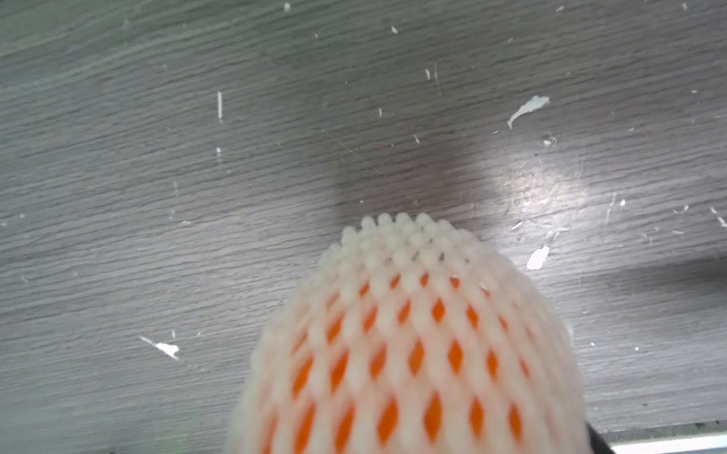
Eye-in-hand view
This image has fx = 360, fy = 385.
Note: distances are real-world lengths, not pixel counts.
Q1. What is the direct line distance between the point at (101, 411) and the point at (39, 367)? Tell me briefly.
A1. ~3.8 centimeters

Q2. Please compute the straight-line distance between the point at (147, 372) and the point at (423, 11). Tell me briefly.
A2. approx 21.4 centimeters

Q3. So how much further back is the point at (39, 367) than the point at (34, 108), then? Tell me briefly.
A3. The point at (39, 367) is 6.8 centimeters farther back.

Q4. Can you estimate how far the point at (85, 352) is from the point at (34, 108)? Tell me briefly.
A4. I get 11.9 centimeters.

Q5. Next: depth of the point at (147, 372) minus depth of the point at (423, 11). Tell me briefly.
A5. My estimate is 9.7 centimeters.

Q6. The point at (85, 352) or the point at (601, 392): which one is nearer the camera? Tell me briefly.
A6. The point at (601, 392) is the nearer one.

Q7. Guess how far the point at (101, 411) is from the lens. Tell me briefly.
A7. Maybe 22.9 centimeters.

